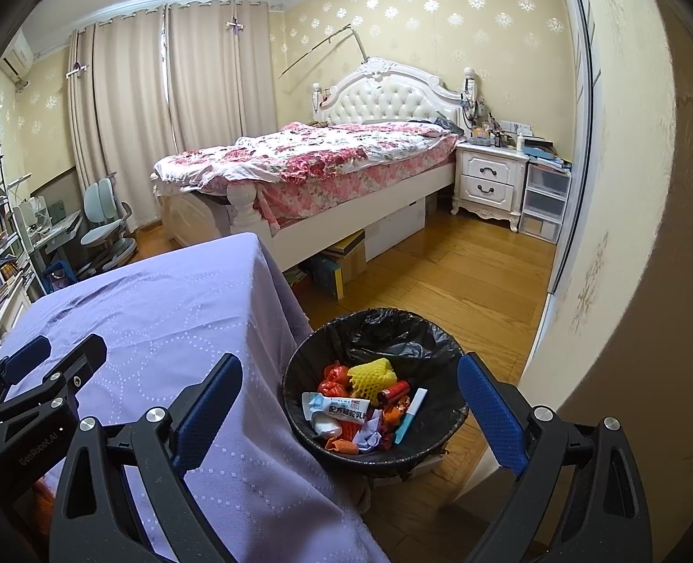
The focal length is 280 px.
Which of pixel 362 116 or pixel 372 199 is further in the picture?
pixel 362 116

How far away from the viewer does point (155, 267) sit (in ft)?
1.41

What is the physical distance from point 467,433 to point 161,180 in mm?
2211

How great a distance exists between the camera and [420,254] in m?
1.52

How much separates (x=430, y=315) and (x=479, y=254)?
0.63m

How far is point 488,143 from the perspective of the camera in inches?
64.21

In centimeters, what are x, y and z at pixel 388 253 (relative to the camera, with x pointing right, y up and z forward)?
(23.9, 15.8, 155.2)

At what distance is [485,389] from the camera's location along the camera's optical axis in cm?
8.4

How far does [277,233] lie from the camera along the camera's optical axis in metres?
0.94

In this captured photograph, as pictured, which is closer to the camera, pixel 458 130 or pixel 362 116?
pixel 458 130

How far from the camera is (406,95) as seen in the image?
202.1cm

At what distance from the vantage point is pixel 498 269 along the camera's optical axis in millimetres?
1346

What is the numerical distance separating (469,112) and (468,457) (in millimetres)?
2242

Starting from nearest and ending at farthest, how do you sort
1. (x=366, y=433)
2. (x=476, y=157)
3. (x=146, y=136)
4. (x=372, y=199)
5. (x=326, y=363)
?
(x=366, y=433), (x=326, y=363), (x=372, y=199), (x=476, y=157), (x=146, y=136)

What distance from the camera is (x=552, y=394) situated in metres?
0.24

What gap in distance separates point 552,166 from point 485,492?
5.928 ft

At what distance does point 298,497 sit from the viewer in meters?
0.18

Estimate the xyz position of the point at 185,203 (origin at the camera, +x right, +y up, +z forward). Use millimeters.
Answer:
(-914, 438, 1341)

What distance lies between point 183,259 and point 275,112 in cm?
335.3

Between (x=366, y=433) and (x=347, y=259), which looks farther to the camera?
(x=347, y=259)

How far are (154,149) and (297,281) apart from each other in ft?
7.79

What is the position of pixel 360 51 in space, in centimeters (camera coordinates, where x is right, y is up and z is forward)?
(12.9, 233.3, 209.9)

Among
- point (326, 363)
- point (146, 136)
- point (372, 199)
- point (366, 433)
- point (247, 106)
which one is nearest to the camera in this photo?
point (366, 433)
